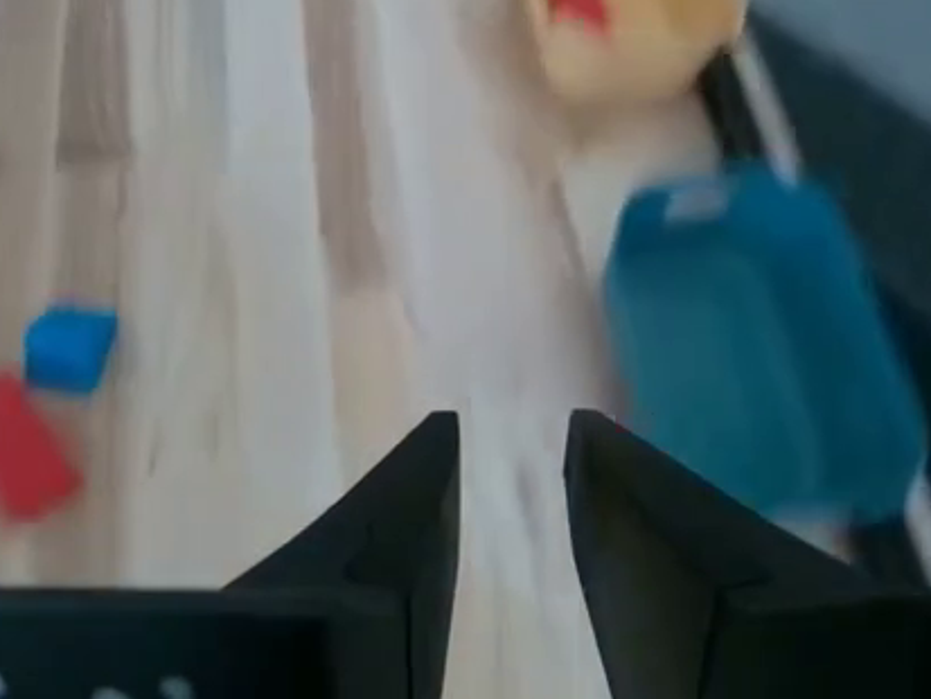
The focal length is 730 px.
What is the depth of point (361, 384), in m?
0.343
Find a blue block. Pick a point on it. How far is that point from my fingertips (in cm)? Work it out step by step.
Where the fingertips would meet: pixel (518, 446), depth ≈ 10.9 cm
Blue block: pixel (71, 334), depth ≈ 32.4 cm
Forward = object depth − fingertip depth = 32.4 − 10.9 = 21.5 cm
Right of the fingertips ≈ -17.8 cm
Down from the fingertips ≈ -1.3 cm
Distance = √(forward² + right² + down²) = √(21.5² + (-17.8)² + (-1.3)²) = 27.9 cm
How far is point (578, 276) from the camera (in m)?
0.379
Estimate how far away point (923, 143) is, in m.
0.795
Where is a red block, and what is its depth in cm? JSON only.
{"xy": [25, 474], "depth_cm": 29.9}
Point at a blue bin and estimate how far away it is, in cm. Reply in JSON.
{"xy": [774, 395], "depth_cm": 35.8}
